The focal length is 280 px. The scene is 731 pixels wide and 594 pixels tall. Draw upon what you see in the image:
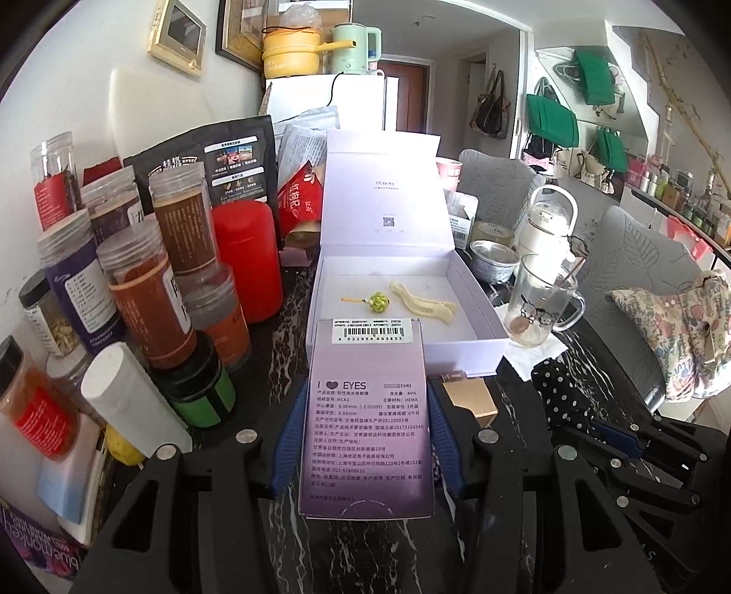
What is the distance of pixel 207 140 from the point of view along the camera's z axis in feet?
1.005

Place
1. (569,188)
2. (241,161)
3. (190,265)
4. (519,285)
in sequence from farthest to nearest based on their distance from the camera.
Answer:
1. (569,188)
2. (241,161)
3. (519,285)
4. (190,265)

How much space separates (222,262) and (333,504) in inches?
10.97

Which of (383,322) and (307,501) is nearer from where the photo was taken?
(307,501)

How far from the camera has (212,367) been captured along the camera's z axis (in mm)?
226

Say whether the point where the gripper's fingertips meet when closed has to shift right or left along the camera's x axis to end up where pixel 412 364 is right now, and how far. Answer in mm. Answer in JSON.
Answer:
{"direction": "right", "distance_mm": 21}

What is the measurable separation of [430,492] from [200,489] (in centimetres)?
8.0

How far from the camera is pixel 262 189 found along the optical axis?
0.392 m

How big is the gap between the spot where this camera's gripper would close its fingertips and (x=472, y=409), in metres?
0.155

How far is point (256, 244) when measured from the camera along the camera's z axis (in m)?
0.312

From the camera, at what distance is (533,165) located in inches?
60.14

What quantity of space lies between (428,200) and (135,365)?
496mm

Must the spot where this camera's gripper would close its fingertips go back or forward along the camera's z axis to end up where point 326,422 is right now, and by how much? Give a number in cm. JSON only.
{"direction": "back", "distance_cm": 2.8}

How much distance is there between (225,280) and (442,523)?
30.9 cm

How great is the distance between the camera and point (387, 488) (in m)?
0.088

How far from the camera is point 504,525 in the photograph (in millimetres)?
43

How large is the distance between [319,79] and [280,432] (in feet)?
3.737

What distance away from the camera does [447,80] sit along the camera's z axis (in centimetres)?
246.9

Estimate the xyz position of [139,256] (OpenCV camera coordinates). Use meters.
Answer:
(-0.160, -0.038, 0.150)

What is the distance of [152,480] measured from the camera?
0.163 feet

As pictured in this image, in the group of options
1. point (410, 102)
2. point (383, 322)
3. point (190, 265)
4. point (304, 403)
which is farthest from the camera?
point (410, 102)

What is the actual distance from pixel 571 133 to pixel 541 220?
1.788 m

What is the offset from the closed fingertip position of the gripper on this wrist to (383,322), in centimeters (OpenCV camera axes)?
(0.9, -2.8, 0.2)

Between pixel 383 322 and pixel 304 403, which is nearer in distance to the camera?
pixel 304 403

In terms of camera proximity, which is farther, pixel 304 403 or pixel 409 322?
pixel 409 322

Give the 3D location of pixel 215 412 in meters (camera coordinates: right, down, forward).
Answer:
(-0.147, 0.102, 0.235)

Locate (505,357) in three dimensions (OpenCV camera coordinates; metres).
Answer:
(0.187, 0.065, 0.335)
